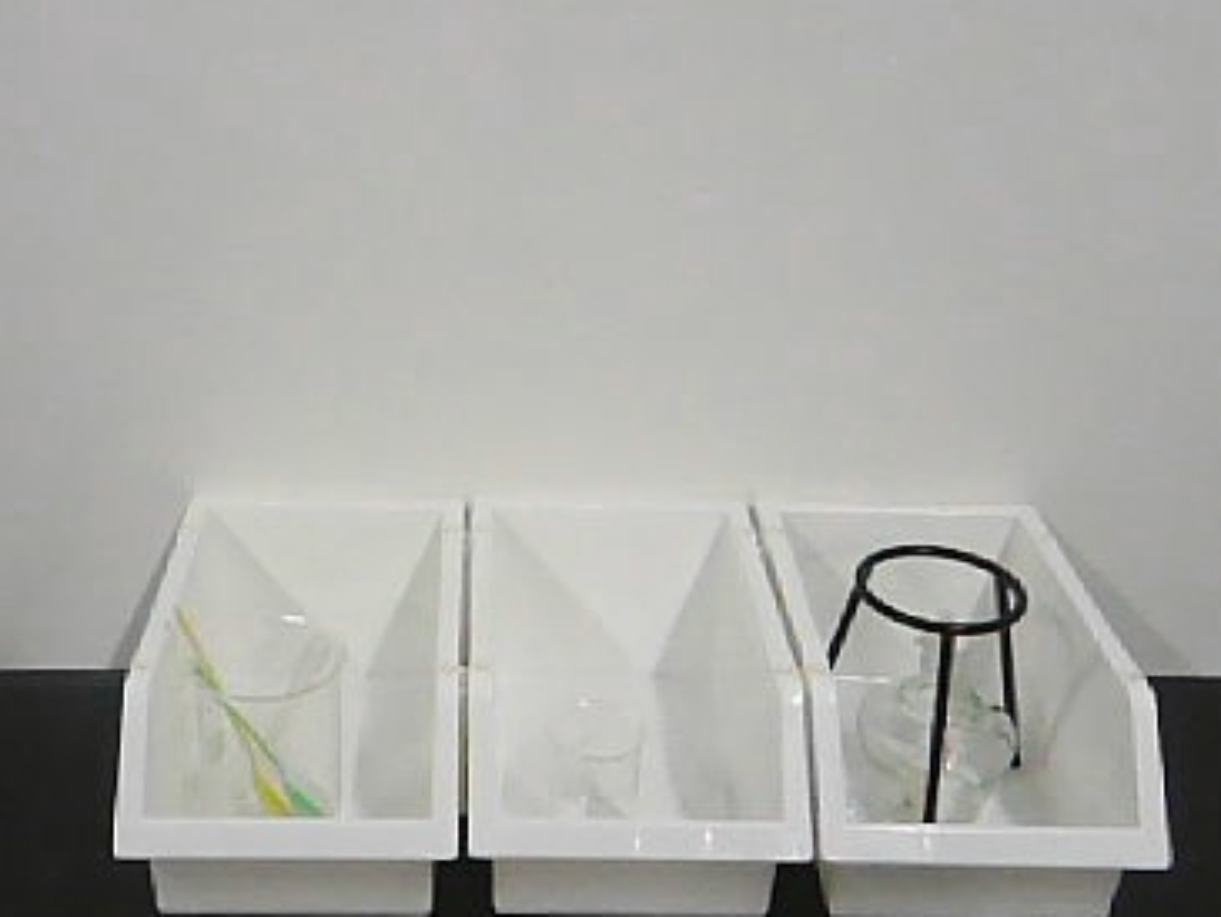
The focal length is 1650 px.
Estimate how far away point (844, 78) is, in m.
0.823
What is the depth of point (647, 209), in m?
0.849
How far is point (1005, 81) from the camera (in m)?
0.830
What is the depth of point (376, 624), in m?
0.940
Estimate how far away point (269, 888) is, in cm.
76.8
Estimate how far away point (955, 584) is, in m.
0.920
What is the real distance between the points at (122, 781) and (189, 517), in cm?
21.1
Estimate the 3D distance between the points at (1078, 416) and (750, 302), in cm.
19.7
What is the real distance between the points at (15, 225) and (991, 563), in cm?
55.9
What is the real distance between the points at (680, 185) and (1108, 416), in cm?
27.5
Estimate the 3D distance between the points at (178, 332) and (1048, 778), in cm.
51.5
